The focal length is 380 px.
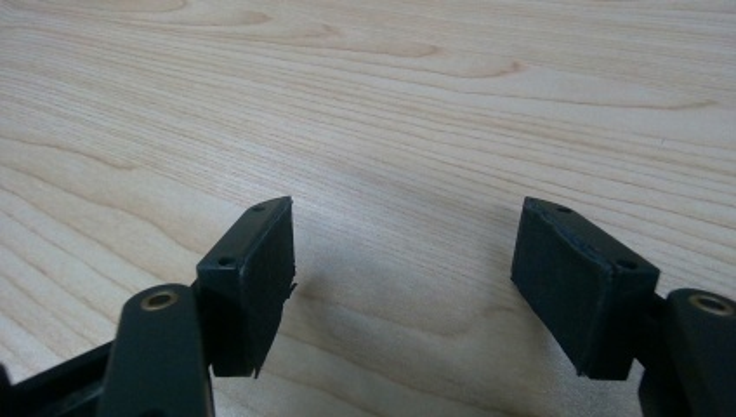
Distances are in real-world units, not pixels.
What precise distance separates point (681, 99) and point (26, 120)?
256 mm

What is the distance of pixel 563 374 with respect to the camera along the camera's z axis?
92 mm

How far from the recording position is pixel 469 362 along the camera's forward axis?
0.096 meters

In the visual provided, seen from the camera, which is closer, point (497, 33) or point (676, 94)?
point (676, 94)

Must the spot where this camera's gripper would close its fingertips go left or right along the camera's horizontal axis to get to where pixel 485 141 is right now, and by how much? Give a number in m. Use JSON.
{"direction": "right", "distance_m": 0.032}

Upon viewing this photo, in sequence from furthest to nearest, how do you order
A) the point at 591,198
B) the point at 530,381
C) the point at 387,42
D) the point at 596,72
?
the point at 387,42 > the point at 596,72 > the point at 591,198 > the point at 530,381

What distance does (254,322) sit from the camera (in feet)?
0.233

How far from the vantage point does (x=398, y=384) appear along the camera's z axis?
0.095m

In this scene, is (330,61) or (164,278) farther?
(330,61)

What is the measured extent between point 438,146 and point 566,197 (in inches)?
1.72

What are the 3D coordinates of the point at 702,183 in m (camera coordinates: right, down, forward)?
(0.102, -0.008, 0.114)

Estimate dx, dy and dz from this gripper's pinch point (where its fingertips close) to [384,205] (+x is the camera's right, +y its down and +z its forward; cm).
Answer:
(-0.3, -0.7, 0.9)

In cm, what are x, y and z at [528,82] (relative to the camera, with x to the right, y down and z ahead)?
(6.1, -4.7, 14.2)

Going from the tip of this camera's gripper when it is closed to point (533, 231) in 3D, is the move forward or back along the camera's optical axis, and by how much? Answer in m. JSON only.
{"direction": "back", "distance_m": 0.032}

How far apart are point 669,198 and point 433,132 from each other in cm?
7.5

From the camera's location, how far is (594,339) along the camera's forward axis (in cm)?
6.3

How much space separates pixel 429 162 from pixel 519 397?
2.89 inches

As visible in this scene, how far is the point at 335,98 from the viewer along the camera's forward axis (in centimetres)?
14.8

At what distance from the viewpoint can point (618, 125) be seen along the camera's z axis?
0.128 meters

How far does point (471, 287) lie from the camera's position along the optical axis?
10.5 centimetres

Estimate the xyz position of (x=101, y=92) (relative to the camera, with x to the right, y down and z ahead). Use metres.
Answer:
(-0.116, -0.050, 0.164)

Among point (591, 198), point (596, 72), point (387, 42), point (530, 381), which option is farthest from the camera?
point (387, 42)

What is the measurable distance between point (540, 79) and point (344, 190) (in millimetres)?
87

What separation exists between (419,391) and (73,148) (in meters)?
0.156

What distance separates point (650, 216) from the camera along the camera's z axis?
11.1 centimetres

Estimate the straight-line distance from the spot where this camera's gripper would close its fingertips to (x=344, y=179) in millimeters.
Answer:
28

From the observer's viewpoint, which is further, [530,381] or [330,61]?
[330,61]
